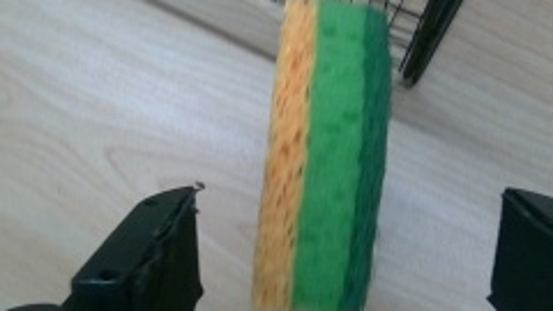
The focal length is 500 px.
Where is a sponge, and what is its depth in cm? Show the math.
Location: (332, 86)
Opposite edges: (269, 152), (383, 165)
Size in pixels = √((383 - 269)² + (165 - 152)²) = 115 px
Actual size ≈ 2.6 cm
Depth = focal length × actual size / size in pixels = 500 × 2.6 / 115 = 11.3 cm
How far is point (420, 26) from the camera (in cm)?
21.4
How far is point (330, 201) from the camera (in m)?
0.107
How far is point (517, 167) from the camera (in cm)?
20.9
